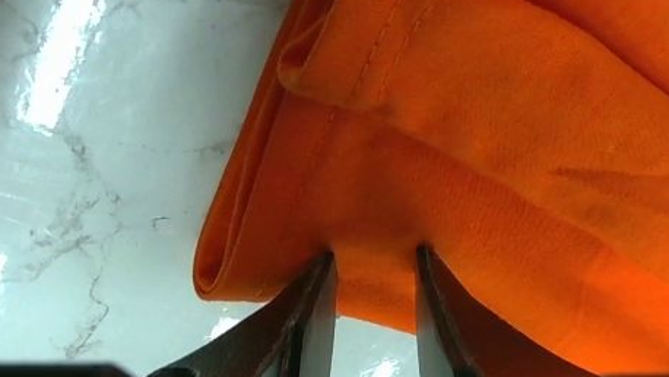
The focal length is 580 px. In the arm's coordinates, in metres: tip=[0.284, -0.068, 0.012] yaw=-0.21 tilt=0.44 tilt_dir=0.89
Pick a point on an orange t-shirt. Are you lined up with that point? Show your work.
Orange t-shirt: at (560, 62)
Where the gripper would land: (371, 266)
Offset right in the picture ≈ 0.043 m
Offset up in the picture ≈ 0.052 m
Picture right, in the arm's axes = (cos(yaw), sin(yaw)) = (cos(-0.21), sin(-0.21)) = (0.978, -0.208)
Picture up, in the arm's axes = (-sin(yaw), cos(yaw)) = (0.208, 0.978)
Move = offset right × picture right + offset up × picture up = 0.043 × (0.978, -0.208) + 0.052 × (0.208, 0.978) = (0.053, 0.042) m
Target = tip + move = (0.284, -0.068) + (0.053, 0.042) = (0.337, -0.026) m
Length of the move = √(0.053² + 0.042²) = 0.068 m
Lined up (within 0.02 m)? 0.068 ≥ 0.02, so no
